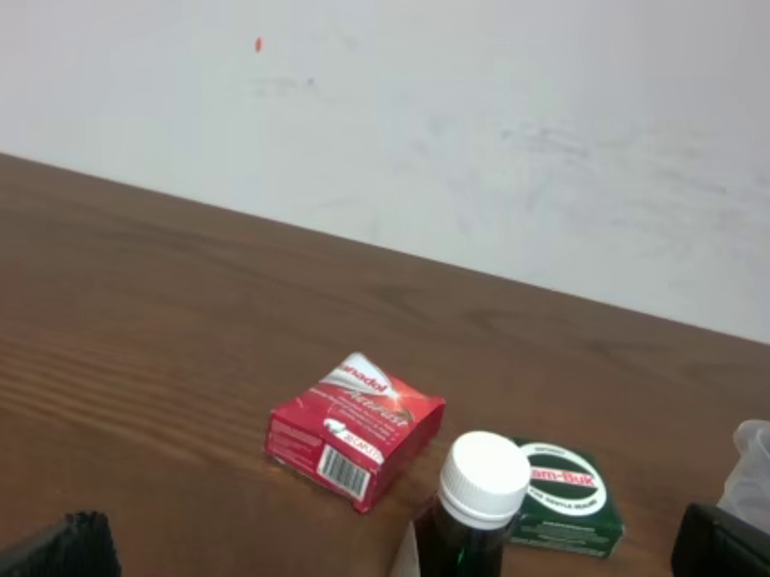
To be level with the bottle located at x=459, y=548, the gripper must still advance 0.083m.
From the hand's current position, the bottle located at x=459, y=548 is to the right.
